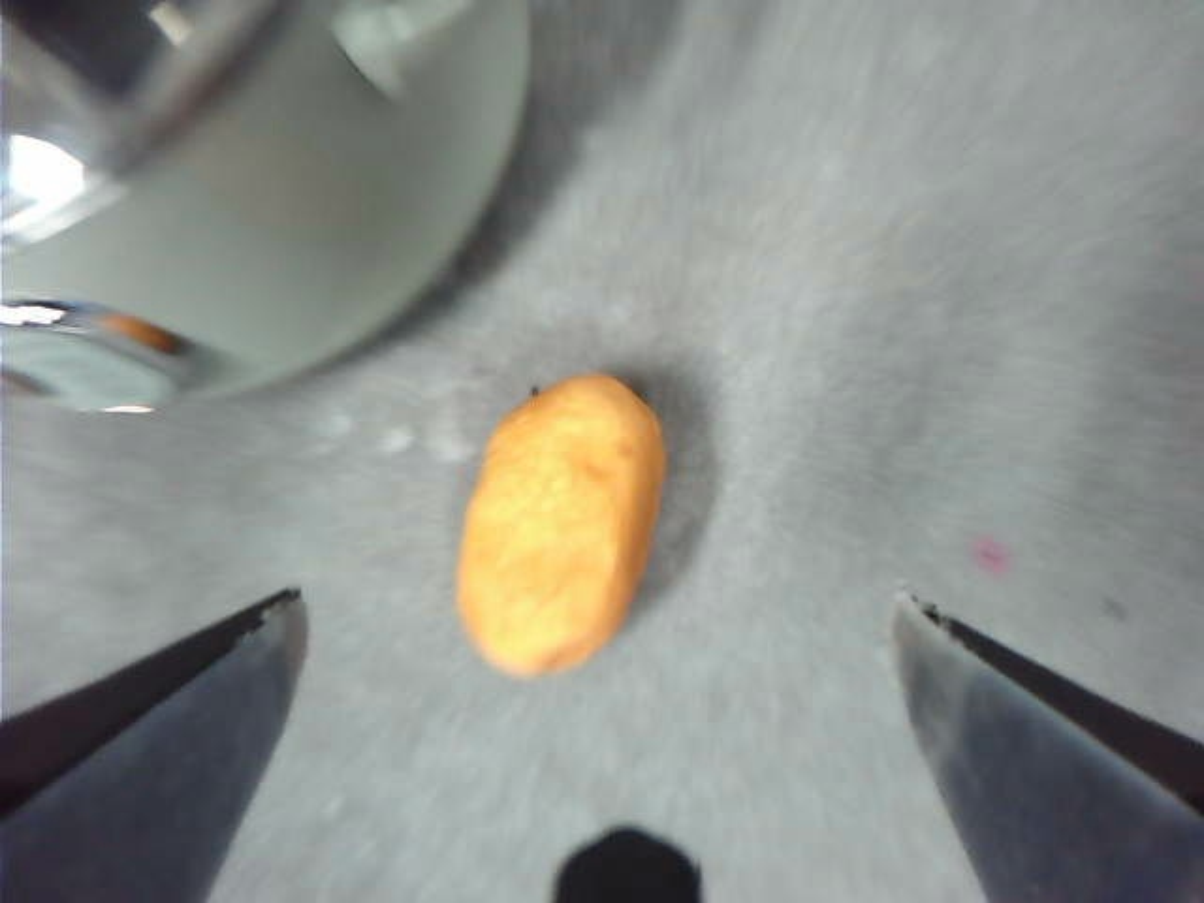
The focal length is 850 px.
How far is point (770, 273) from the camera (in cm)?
29.2
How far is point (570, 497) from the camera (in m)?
0.240
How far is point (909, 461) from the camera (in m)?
0.271
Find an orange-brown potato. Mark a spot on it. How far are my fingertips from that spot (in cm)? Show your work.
Where the fingertips would meet: pixel (616, 612), depth ≈ 13.4 cm
Orange-brown potato: pixel (567, 499), depth ≈ 24.0 cm
Forward = object depth - fingertip depth = 24.0 - 13.4 = 10.6 cm
Right of the fingertips ≈ -1.4 cm
Down from the fingertips ≈ -1.2 cm
Total distance = sqrt(forward^2 + right^2 + down^2) = sqrt(10.6^2 + (-1.4)^2 + (-1.2)^2) = 10.8 cm
